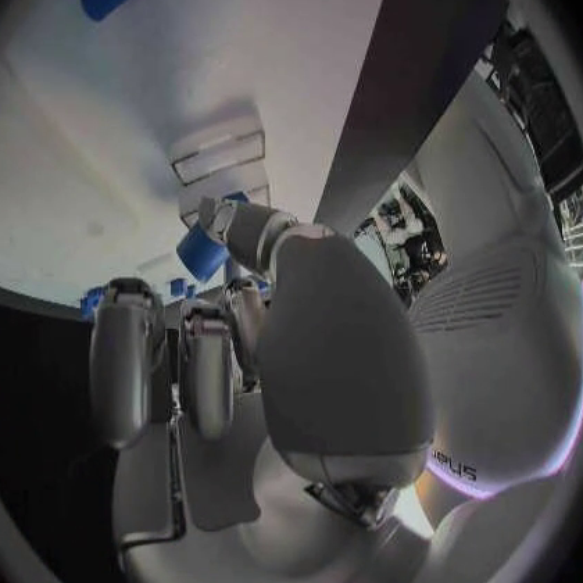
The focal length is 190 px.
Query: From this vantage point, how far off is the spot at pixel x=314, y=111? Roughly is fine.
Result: Approx. 10cm
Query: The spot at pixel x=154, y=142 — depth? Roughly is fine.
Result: Approx. 7cm
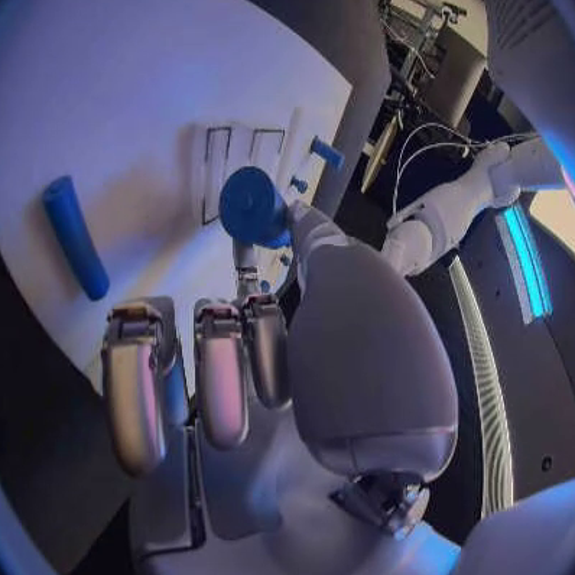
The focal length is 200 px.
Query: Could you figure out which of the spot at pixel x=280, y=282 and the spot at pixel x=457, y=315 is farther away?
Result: The spot at pixel x=457, y=315
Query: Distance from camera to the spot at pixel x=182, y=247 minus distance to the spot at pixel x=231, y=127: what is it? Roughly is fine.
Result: Approx. 3cm
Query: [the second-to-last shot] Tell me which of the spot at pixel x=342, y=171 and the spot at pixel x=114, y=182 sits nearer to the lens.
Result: The spot at pixel x=114, y=182
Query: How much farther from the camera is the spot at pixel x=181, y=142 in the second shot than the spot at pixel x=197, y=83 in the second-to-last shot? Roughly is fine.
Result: 3cm
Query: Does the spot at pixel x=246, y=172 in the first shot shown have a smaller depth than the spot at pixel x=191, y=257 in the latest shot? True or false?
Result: True
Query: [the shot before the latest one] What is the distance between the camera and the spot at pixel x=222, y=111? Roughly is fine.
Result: Approx. 8cm
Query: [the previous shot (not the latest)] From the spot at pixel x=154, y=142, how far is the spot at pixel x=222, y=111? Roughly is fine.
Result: Approx. 4cm
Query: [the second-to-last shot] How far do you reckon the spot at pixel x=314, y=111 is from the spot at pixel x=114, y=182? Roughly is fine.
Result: Approx. 14cm
